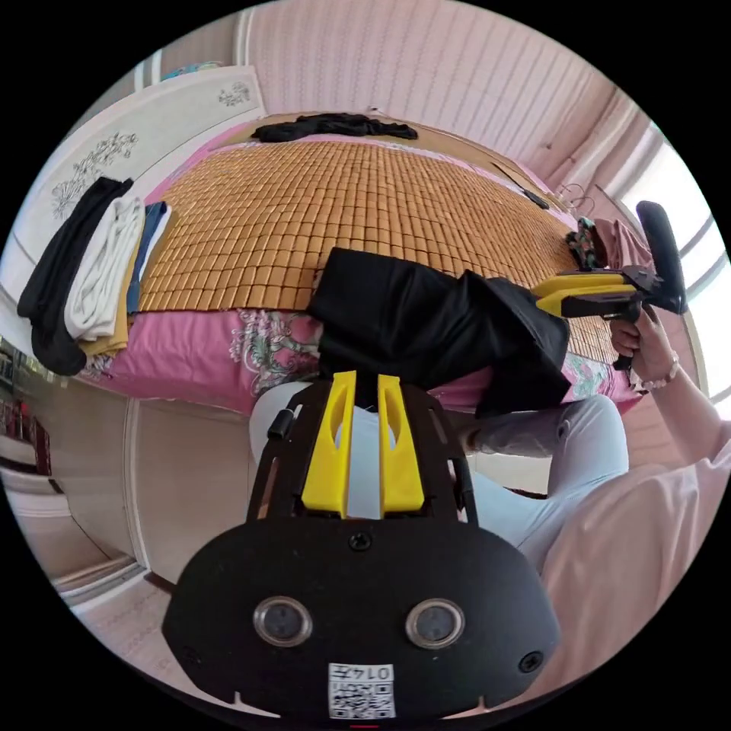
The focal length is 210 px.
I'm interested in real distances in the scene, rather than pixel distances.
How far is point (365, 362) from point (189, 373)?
33.1 centimetres

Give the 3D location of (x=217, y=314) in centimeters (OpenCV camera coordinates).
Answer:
(-27.8, -10.5, 32.7)

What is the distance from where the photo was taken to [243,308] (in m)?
0.331

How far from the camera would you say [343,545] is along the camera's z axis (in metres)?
0.045

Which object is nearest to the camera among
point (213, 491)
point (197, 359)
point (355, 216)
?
point (197, 359)

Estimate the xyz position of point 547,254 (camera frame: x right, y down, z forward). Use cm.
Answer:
(66.7, -44.4, 56.8)

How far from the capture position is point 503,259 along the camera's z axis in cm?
48.3

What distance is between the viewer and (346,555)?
0.043 m

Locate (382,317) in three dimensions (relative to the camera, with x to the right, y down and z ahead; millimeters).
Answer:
(20, -89, 337)

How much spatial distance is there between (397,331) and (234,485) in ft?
3.066

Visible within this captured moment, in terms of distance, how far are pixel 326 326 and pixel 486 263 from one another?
0.439m

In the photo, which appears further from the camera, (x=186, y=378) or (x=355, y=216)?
(x=355, y=216)

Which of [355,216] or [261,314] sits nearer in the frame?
[261,314]

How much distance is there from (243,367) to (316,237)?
0.998ft

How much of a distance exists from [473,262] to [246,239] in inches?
20.95

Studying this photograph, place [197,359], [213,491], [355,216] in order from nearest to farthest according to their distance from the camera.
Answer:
1. [197,359]
2. [355,216]
3. [213,491]

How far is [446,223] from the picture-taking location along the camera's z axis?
49.1 centimetres

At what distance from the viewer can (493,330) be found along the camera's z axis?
0.349 metres

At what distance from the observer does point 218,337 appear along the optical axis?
32.0 cm

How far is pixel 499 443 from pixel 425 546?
0.903 metres

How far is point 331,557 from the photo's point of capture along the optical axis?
1.67 inches

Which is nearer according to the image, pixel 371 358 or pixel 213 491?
pixel 371 358

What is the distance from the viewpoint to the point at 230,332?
32.3cm
